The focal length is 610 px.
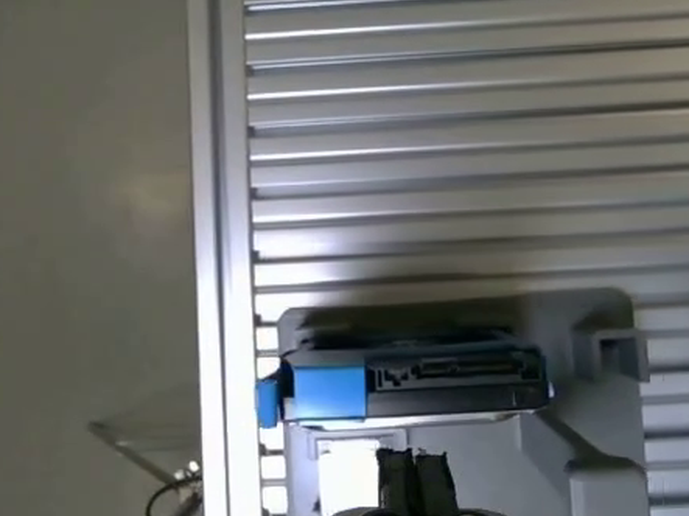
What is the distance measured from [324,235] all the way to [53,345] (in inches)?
42.91

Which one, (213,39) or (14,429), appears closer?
(213,39)

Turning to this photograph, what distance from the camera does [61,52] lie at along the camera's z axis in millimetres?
1313

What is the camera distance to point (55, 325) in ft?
4.218

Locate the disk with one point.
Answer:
(412, 383)

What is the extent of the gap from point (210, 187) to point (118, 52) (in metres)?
1.064

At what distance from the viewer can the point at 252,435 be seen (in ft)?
1.265

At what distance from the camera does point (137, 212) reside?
4.198 feet

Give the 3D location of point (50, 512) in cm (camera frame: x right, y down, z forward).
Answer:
(-59.9, 51.9, 127.2)

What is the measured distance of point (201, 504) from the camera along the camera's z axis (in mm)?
829

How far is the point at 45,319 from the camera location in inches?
50.73

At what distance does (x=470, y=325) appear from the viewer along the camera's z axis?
1.235ft

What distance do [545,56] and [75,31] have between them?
48.02 inches

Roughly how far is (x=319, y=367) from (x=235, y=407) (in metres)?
0.181

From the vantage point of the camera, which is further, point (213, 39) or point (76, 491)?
point (76, 491)

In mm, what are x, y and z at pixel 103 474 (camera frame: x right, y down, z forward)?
(-488, 440, 1262)

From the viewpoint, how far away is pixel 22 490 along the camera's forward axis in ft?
4.197

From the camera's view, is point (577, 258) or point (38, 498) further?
point (38, 498)
